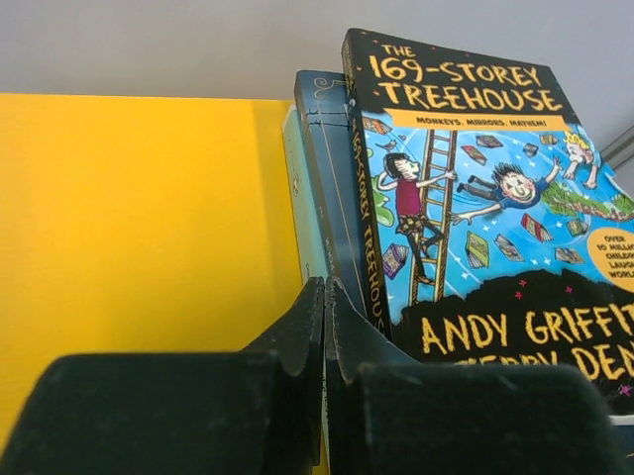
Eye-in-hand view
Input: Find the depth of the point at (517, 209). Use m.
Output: ~0.169 metres
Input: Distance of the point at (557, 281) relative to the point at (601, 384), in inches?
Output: ~1.5 inches
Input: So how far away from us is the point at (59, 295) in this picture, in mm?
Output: ~150 millimetres
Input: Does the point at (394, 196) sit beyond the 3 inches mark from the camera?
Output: yep
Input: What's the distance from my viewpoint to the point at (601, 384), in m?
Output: ~0.136 metres
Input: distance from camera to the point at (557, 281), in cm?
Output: ~15.4 centimetres
